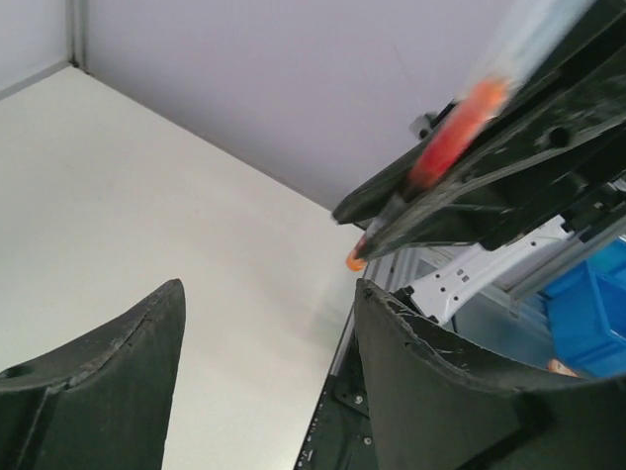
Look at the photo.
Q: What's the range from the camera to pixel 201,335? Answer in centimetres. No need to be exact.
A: Roughly 58 cm from the viewpoint.
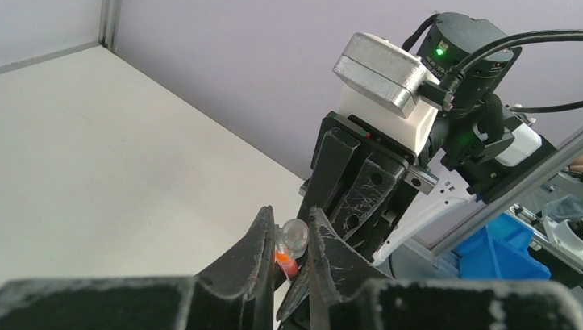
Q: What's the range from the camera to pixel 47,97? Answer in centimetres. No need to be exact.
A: Roughly 70 cm from the viewpoint.
